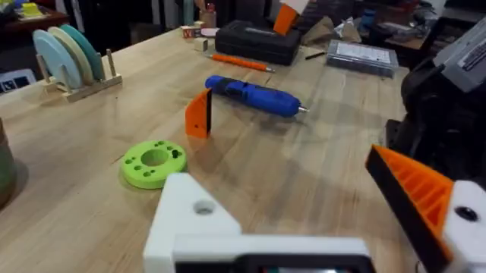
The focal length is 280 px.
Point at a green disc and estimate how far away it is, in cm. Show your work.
Position in the image: (154, 159)
Edges: (121, 164), (185, 164)
Span in the image = 185 - 121 = 64 px
True span ≈ 8.5 cm
Depth = focal length × true span / span in the image = 280 × 8.5 / 64 = 37.2 cm
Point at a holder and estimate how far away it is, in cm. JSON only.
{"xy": [55, 84], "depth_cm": 55.4}
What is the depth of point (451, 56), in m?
0.348
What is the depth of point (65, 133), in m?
0.449
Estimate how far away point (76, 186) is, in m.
0.362
